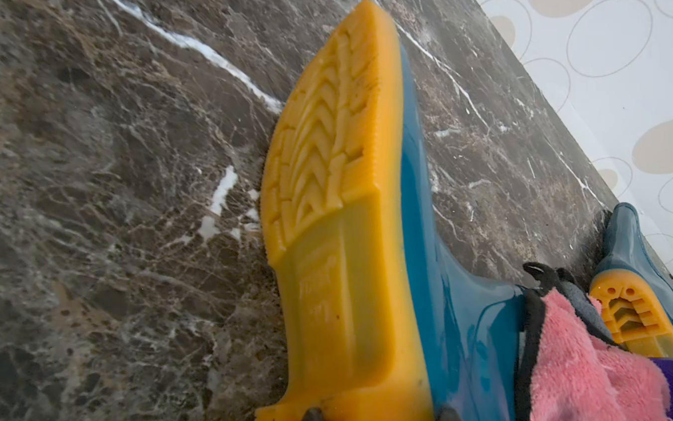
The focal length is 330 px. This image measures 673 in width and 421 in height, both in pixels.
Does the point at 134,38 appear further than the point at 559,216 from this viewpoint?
No

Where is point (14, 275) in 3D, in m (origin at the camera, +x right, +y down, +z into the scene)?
(-0.105, 0.021, 0.124)

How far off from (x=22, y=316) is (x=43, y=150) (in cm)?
5.8

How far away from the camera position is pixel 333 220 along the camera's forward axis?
114mm

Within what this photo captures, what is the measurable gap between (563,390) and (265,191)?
0.175m

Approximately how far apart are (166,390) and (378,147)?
11.6 cm

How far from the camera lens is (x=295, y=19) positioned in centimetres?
24.5

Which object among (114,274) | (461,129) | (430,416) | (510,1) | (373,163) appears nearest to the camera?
(430,416)

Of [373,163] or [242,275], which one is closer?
[373,163]

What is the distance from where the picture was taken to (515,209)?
32.5 centimetres

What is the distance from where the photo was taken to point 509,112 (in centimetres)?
40.1

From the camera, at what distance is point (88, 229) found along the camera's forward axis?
0.456 feet

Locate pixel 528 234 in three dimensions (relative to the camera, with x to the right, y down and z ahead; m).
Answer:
(0.199, 0.023, 0.322)

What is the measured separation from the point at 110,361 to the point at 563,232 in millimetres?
436

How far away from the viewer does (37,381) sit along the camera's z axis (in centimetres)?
11.6

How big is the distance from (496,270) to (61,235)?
0.274 m

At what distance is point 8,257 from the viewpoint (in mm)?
125

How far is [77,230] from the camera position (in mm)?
137

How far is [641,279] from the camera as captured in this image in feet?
1.025

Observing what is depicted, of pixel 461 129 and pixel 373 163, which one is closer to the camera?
pixel 373 163

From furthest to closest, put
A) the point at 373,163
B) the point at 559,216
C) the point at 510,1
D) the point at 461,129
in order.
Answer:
the point at 510,1 > the point at 559,216 > the point at 461,129 > the point at 373,163

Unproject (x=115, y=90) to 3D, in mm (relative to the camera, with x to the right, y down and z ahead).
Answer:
(-95, -48, 164)

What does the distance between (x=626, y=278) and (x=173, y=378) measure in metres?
0.410
